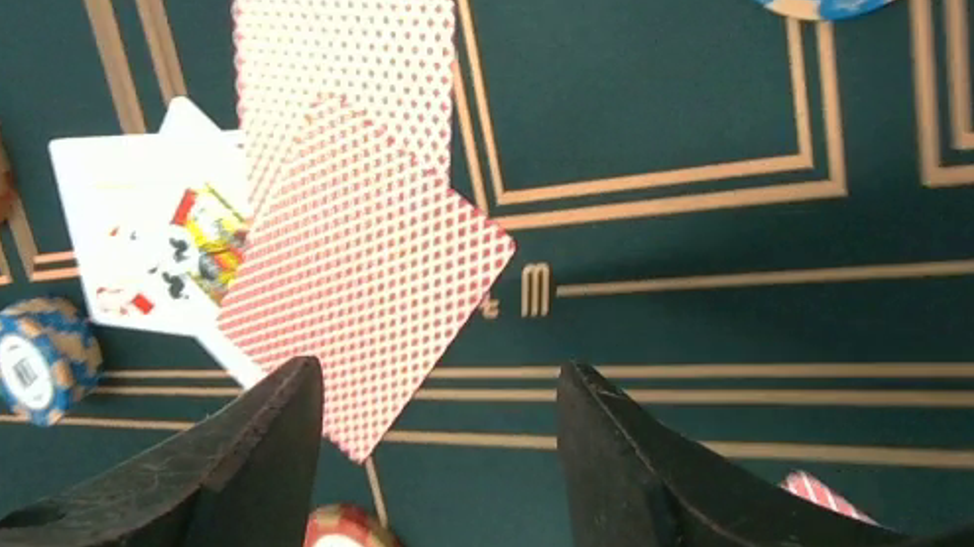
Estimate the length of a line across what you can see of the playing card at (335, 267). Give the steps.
Physical size ≈ 6.5 cm
Edge pixels: (259, 212), (445, 348)
Size in pixels = √((445 − 259)² + (348 − 212)²) = 230 px
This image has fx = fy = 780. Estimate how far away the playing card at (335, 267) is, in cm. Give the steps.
Depth = focal length × physical size / size in pixels = 780 × 6.5 / 230 = 22.0 cm
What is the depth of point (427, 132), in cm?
18.5
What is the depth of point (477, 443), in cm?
20.6
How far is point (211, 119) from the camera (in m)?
0.21
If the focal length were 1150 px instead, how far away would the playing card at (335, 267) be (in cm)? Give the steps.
Depth = focal length × physical size / size in pixels = 1150 × 6.5 / 230 = 32.5 cm
